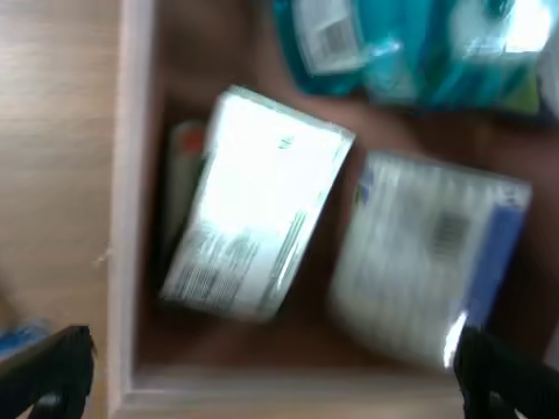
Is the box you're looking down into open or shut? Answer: The box is open at the top, so its contents can be seen.
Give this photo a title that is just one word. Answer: Packets
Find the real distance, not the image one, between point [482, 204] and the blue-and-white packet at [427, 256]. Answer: roughly 31 millimeters
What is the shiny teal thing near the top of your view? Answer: It looks like a glossy plastic package with a white label on it.
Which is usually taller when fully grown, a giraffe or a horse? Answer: A fully grown giraffe is usually much taller than a horse.
